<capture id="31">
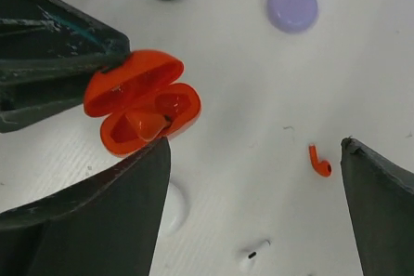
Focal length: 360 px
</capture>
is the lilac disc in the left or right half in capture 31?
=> right
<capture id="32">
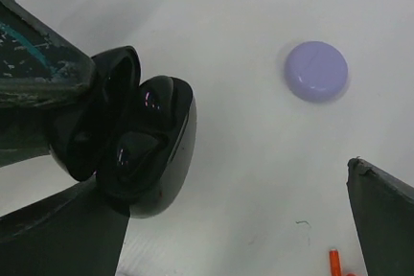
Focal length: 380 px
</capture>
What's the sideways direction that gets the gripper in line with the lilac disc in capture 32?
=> right
